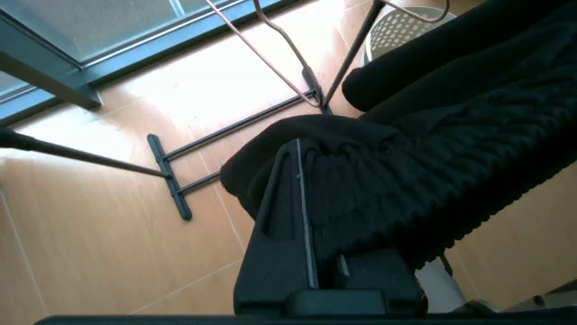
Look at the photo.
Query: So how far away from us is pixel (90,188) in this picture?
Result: 1.24 meters
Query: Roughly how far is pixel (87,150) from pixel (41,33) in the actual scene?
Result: 0.46 meters
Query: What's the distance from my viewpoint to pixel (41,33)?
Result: 1.02 meters
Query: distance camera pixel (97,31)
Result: 1.12 meters
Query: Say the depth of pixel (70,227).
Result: 1.22 meters
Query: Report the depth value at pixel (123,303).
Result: 1.19 meters
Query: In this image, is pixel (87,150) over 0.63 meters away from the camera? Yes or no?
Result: Yes
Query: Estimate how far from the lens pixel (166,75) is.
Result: 1.31 meters
